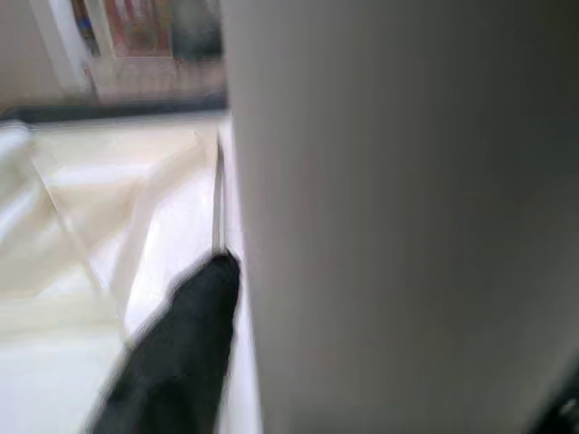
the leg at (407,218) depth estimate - 1.8 inches
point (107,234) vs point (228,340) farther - point (107,234)
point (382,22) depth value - 1.6 inches
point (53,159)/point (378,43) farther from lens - point (53,159)
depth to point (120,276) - 11.0 inches
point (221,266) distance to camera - 3.2 inches
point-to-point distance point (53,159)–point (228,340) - 17.9 inches
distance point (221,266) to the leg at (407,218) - 1.9 inches
